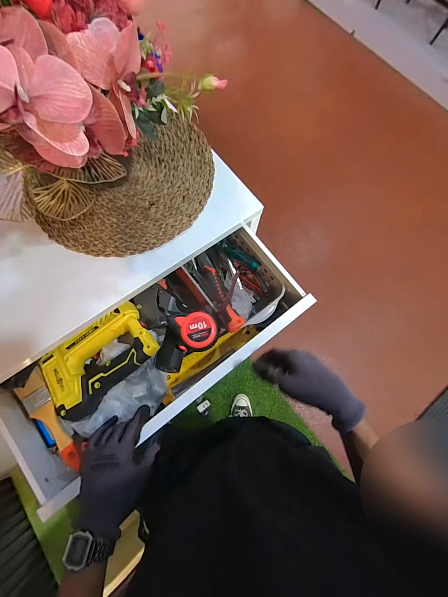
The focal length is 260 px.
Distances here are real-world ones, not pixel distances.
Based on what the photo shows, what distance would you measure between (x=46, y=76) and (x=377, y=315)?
6.179 ft

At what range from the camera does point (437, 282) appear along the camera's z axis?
5.376 ft

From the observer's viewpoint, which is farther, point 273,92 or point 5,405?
point 273,92

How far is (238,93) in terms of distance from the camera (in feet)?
6.09

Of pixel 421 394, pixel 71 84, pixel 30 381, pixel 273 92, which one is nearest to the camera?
pixel 71 84

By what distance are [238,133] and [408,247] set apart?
4.913ft

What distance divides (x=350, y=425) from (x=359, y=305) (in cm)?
155.5

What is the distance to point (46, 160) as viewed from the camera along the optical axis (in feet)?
0.95

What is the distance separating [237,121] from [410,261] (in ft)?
5.24

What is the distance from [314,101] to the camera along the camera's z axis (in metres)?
1.90

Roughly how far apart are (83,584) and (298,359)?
37.1cm

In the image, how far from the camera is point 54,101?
23.1cm

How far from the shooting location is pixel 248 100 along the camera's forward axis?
1.87 meters

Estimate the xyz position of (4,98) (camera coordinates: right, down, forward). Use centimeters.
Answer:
(-18.3, -16.7, 21.7)

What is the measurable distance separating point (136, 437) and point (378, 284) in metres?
1.76

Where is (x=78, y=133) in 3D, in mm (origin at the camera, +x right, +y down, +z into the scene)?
(-146, -166, 261)

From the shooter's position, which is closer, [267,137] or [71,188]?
[71,188]

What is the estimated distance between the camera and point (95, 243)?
45.6 cm

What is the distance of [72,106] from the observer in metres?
0.23

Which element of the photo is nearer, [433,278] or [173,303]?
[173,303]

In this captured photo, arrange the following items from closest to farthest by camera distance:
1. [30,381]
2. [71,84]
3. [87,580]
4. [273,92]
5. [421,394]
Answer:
[71,84]
[87,580]
[30,381]
[421,394]
[273,92]

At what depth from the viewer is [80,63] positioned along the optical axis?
0.878 feet

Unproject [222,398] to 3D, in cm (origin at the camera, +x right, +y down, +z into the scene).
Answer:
(-0.8, 51.8, 134.1)
